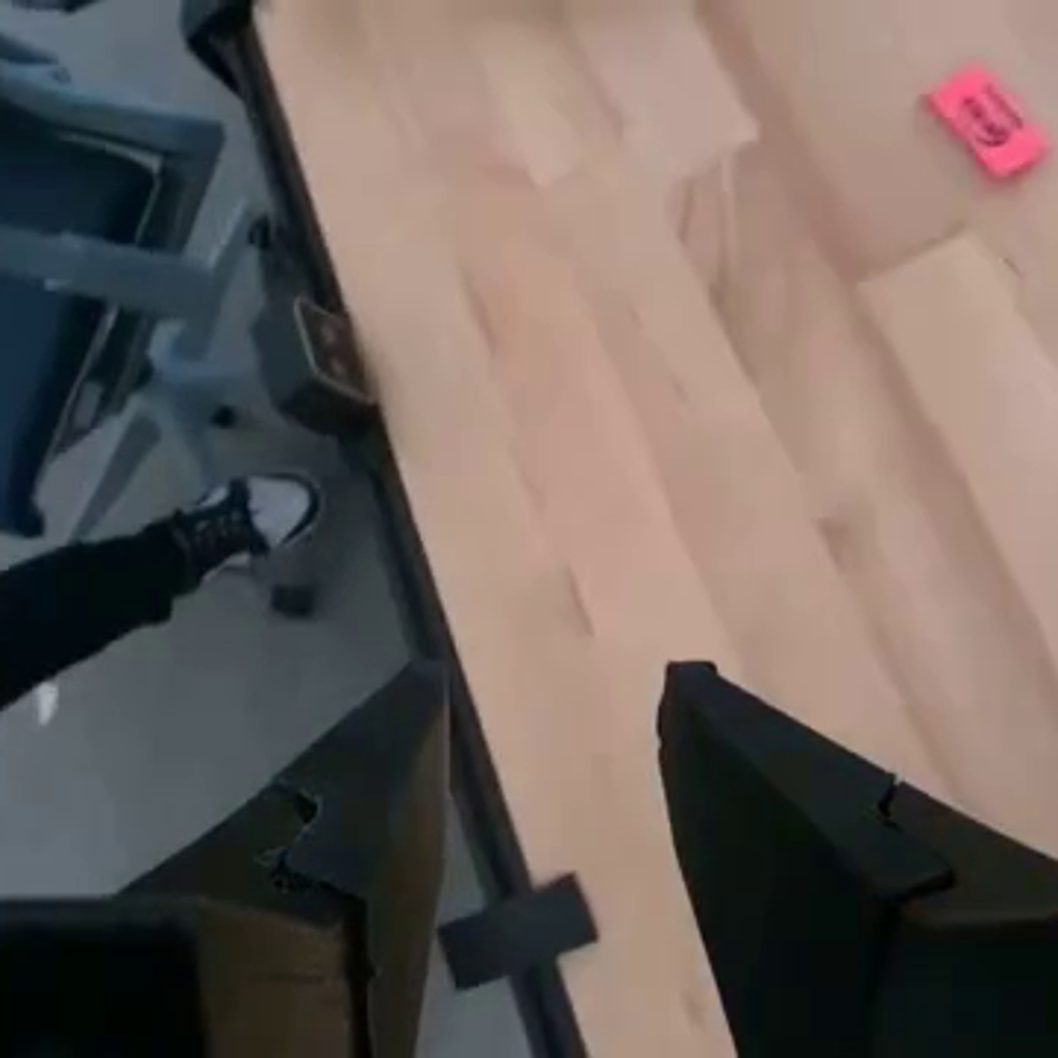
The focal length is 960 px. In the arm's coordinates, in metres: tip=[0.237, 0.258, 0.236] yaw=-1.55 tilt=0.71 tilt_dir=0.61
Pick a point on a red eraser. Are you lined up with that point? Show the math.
Red eraser: at (968, 101)
Where the gripper would land, going straight down: (817, 727)
Error right in the image ≈ 0.069 m
Error up in the image ≈ 0.226 m
Image right, in the arm's axes = (cos(yaw), sin(yaw)) = (cos(-1.55), sin(-1.55)) = (0.021, -1.000)
Image up, in the arm's axes = (-sin(yaw), cos(yaw)) = (1.000, 0.021)
Move = error right × image right + error up × image up = 0.069 × (0.021, -1.000) + 0.226 × (1.000, 0.021) = (0.227, -0.064) m
Goal = tip + move = (0.237, 0.258) + (0.227, -0.064) = (0.464, 0.194) m
Length of the move = √(0.227² + (-0.064)²) = 0.236 m
Lined up (within 0.02 m)? 0.236 ≥ 0.02, so no
